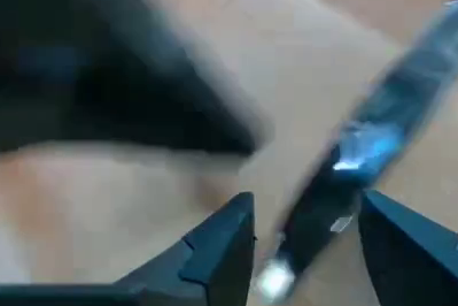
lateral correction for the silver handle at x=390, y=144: right
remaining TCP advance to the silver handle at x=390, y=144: 11mm
